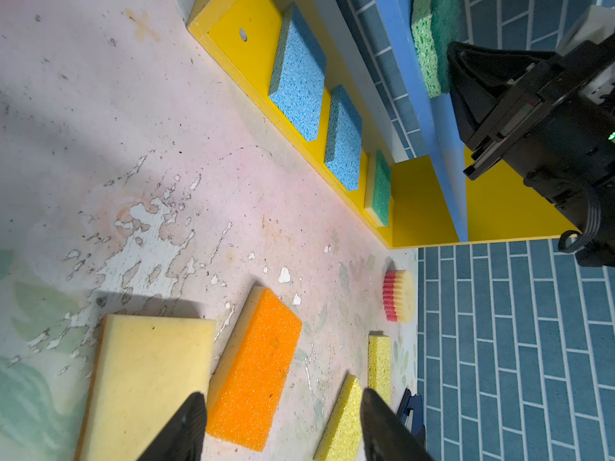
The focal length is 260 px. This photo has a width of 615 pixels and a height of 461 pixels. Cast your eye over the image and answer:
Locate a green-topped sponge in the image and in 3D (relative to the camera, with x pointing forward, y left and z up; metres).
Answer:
(381, 191), at (0.487, -0.129, 0.062)

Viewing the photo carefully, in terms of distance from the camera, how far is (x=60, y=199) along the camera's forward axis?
0.13 meters

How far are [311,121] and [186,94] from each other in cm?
15.1

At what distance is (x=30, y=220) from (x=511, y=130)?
31.3 cm

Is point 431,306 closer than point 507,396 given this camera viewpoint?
No

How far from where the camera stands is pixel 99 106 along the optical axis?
155mm

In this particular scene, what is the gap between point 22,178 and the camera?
0.397 feet

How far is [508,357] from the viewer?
0.70 meters

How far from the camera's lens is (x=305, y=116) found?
12.05 inches

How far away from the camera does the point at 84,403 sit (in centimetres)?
12.8

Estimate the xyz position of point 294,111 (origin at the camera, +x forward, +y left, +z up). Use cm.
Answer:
(29.2, 1.7, 12.0)

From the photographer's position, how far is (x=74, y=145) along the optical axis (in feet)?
0.47

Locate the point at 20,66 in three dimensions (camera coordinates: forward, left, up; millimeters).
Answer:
(127, 151, 81)

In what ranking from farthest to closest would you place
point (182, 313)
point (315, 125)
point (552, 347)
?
point (552, 347)
point (315, 125)
point (182, 313)

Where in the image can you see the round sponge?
(398, 295)

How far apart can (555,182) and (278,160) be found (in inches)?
9.23

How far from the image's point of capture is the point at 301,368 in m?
0.30

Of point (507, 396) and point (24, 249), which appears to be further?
point (507, 396)

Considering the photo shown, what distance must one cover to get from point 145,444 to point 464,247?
0.92 m
